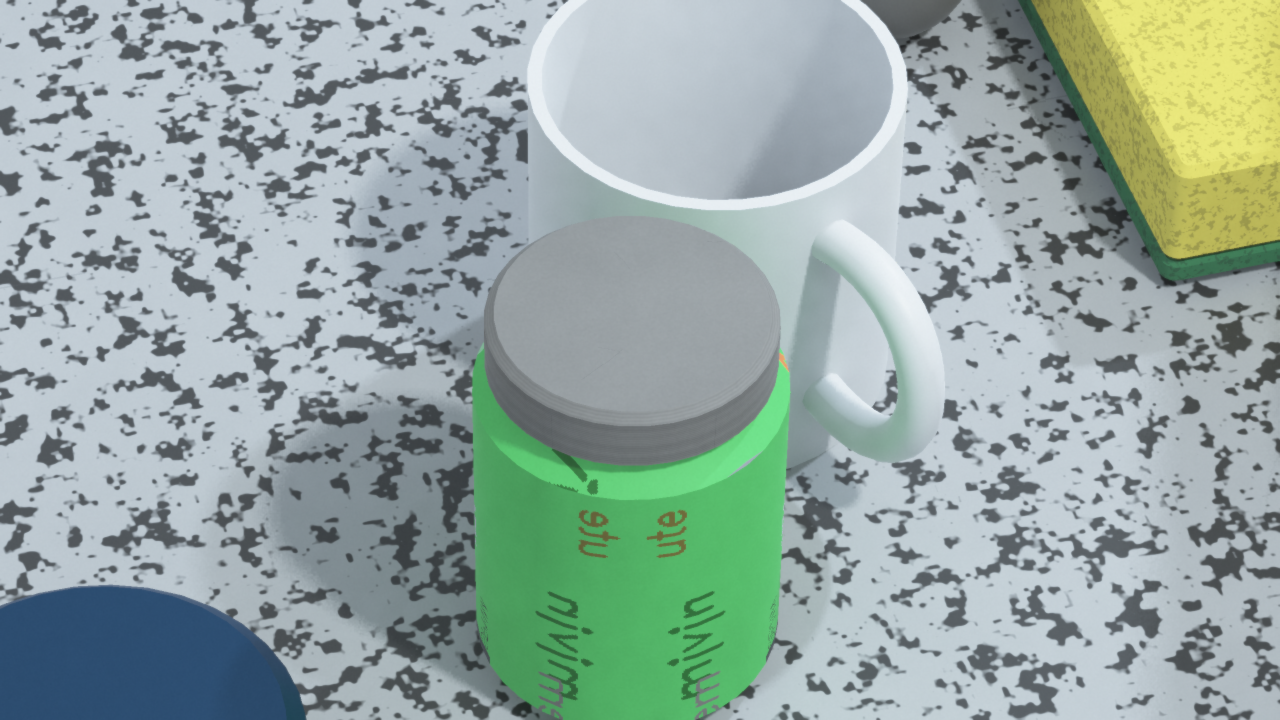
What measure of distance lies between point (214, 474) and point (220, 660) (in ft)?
0.30

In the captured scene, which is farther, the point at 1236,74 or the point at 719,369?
the point at 1236,74

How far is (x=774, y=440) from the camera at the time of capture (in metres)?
0.88

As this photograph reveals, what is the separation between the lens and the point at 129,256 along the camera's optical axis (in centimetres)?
102.1

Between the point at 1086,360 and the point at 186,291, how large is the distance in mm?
203

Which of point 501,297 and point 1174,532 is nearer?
point 501,297

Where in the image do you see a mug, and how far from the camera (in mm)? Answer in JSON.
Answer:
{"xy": [747, 137], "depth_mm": 1006}

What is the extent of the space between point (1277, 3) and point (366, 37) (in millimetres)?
217

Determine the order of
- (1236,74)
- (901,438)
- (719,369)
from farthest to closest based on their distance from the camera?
1. (1236,74)
2. (901,438)
3. (719,369)

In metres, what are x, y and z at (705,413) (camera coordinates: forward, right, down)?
(0.859, 0.013, 0.010)

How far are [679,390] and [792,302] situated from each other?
3.38 inches

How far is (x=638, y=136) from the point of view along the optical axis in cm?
100.2

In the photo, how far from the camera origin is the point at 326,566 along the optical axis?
3.136 feet

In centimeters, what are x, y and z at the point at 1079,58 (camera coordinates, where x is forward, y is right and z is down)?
(104.3, 10.2, -7.0)

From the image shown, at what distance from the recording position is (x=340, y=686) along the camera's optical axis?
93.3 centimetres

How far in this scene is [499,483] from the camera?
2.899 ft

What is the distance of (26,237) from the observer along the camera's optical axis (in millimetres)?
1025

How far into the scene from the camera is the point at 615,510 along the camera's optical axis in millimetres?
870
